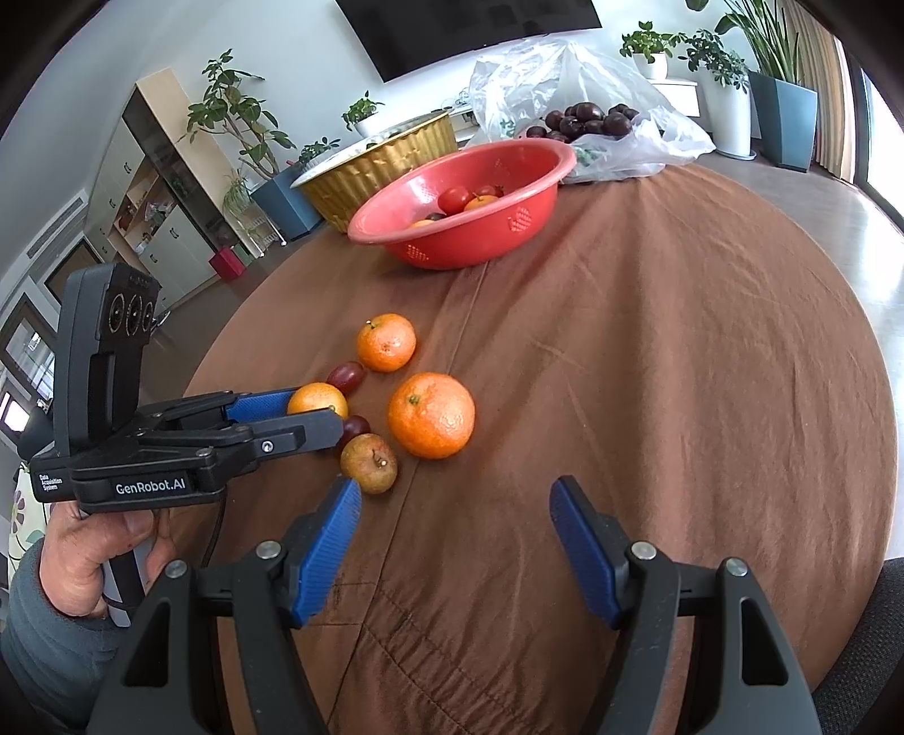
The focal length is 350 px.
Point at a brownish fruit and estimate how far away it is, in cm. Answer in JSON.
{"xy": [369, 462], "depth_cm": 15.1}
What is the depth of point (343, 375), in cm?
21.1
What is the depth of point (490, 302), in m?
0.221
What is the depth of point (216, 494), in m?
0.105
